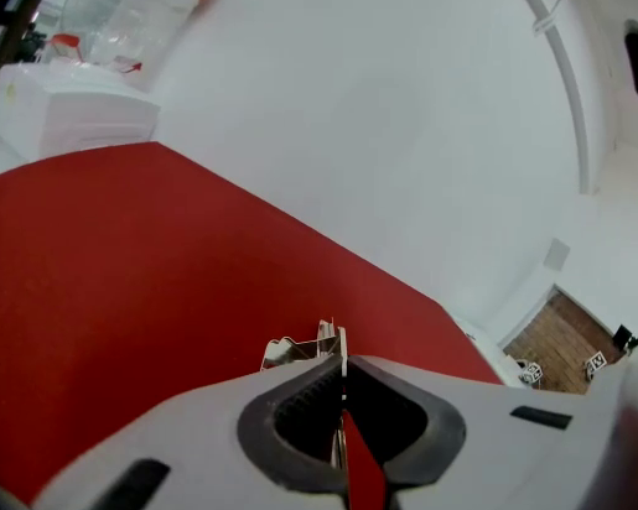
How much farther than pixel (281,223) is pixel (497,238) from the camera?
9.1 inches.
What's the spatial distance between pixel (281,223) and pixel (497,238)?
36.6 inches.
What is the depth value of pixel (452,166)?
18.3 inches.
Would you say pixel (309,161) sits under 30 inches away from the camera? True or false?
True.
